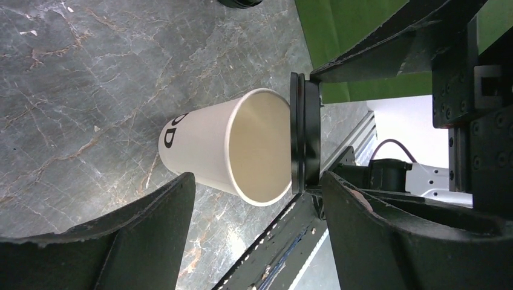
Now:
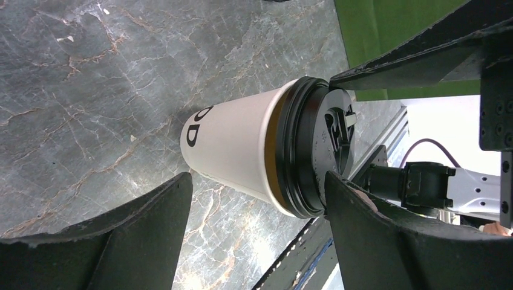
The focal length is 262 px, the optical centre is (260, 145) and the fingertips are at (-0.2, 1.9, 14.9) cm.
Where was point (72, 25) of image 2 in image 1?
[36, 20]
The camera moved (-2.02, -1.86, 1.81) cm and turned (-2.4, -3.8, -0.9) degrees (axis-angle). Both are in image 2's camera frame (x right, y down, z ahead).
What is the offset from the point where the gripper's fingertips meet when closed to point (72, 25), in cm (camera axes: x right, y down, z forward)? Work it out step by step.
In image 1: (36, 20)
Lens distortion: small
Corrected for the turn = (36, 20) rotated by (2.4, 3.8, 0.9) degrees = (62, 10)
Disparity in y = 10 - 25 = -15 px
Pixels from centre = 10 - 145 = -135 px
Depth = (focal length × move down - pixels from centre × move ahead) / disparity = (262 × (-1.86) - (-135) × 1.81) / (-15) = (-487.32 - (-244.35)) / (-15) = -242.97 / (-15) = 16.2 cm
Right of the camera ≈ -11.8 cm
Down from the camera ≈ -7.6 cm
From the fingertips = (right, down, depth) - fingertips = (-11.8, -7.6, 16.2) - (-0.2, 1.9, 14.9) = (-11.6, -9.5, 1.3) cm
Would the fingertips close on that exact spot? no
